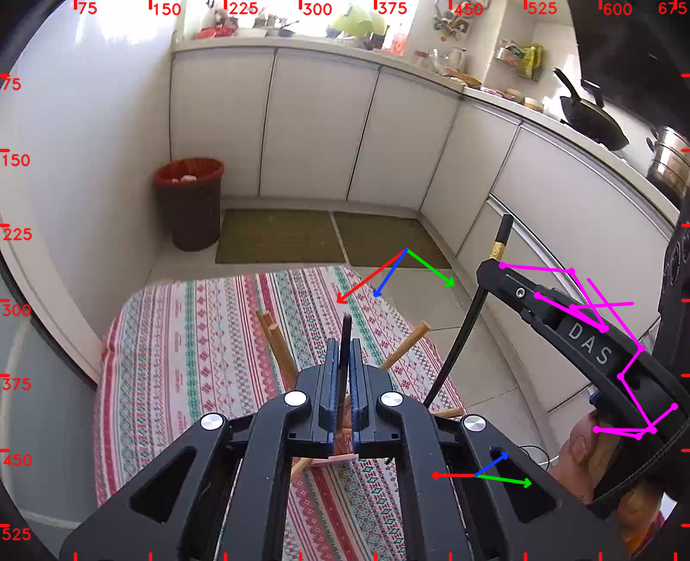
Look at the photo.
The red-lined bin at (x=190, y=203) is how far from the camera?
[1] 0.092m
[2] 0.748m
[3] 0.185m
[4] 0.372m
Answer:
[2]
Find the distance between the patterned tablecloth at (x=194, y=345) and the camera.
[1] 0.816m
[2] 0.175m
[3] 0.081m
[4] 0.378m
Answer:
[4]
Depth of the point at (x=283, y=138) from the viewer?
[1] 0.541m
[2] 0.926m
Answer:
[2]
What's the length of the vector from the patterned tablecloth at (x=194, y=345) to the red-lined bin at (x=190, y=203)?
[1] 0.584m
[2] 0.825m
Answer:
[1]
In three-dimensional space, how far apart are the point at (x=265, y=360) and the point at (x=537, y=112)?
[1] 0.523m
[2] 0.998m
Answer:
[2]
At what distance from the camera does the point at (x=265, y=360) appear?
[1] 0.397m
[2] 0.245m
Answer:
[1]
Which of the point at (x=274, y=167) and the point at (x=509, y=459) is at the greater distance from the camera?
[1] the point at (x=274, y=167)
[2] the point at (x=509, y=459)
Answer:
[1]
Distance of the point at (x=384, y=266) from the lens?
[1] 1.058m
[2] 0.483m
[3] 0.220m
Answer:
[1]
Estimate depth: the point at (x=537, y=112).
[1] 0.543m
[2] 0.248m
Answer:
[1]
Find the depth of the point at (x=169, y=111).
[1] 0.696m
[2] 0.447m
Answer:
[1]
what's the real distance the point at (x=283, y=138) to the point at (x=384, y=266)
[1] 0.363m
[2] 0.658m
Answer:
[2]
